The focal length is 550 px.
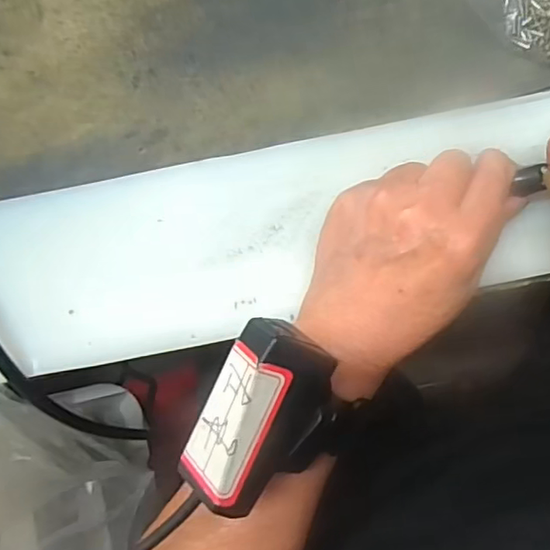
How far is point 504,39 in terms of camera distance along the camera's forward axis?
0.279 metres

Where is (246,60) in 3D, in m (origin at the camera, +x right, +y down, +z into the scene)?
(-0.013, -0.118, 0.309)

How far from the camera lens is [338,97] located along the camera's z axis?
29.7 centimetres

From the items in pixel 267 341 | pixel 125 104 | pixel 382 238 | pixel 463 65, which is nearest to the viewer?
pixel 267 341

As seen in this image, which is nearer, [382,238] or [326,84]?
[382,238]

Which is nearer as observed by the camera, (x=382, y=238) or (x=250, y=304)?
(x=382, y=238)

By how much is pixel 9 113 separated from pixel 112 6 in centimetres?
8.1

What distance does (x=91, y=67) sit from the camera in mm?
325

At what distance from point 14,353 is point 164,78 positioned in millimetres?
162

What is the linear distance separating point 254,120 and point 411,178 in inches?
4.27

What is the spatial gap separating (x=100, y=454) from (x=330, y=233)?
20.4cm

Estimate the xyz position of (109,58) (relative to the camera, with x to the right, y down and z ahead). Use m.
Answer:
(-0.086, -0.119, 0.323)

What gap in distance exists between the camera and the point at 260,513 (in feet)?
0.785

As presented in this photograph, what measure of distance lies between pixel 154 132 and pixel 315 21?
0.349 feet

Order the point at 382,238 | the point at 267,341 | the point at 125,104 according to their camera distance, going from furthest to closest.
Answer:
the point at 125,104
the point at 382,238
the point at 267,341

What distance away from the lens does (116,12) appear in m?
0.325

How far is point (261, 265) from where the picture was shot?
288 millimetres

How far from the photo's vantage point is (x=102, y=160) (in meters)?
0.321

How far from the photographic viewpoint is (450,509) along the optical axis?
9.69 inches

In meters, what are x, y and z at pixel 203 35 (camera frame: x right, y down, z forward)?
(-0.036, -0.132, 0.315)

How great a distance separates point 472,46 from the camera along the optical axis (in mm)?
284

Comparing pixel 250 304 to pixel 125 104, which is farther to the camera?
pixel 125 104

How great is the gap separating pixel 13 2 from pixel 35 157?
3.57 inches
